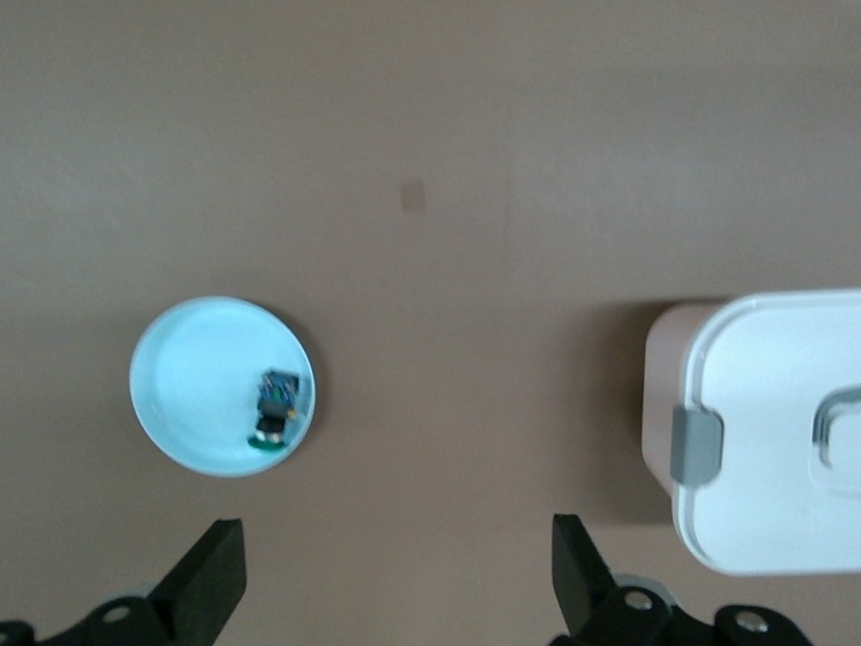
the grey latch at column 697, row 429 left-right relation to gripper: Right
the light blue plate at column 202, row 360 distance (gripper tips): 43.8 cm
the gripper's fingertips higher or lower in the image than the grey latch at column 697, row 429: Lower
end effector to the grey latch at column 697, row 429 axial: 23.8 cm
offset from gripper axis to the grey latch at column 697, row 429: Right by 21.5 cm, then down by 3.8 cm
